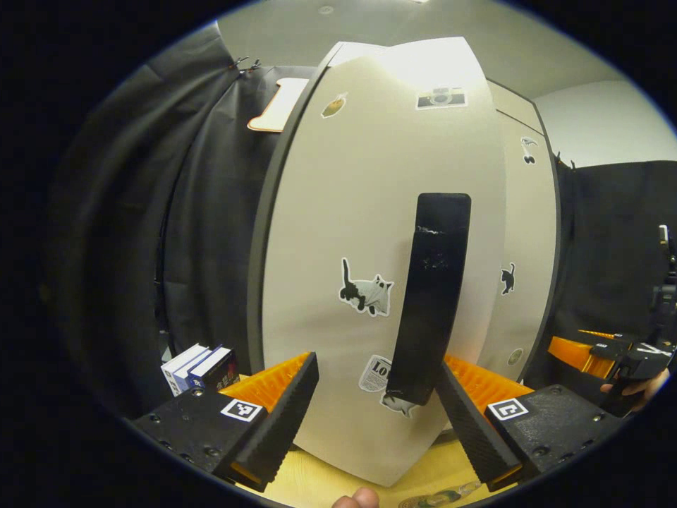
- Say how far the spot at pixel [247, 113] is from the spot at pixel [459, 396]. (Unit: centimetres)
- Around 91.0 cm.
- So which is further, the spot at pixel [257, 106] or the spot at pixel [459, 396]?
- The spot at pixel [257, 106].
- Of the spot at pixel [188, 180] and the spot at pixel [264, 234], which one is farther from the camera?
- The spot at pixel [188, 180].
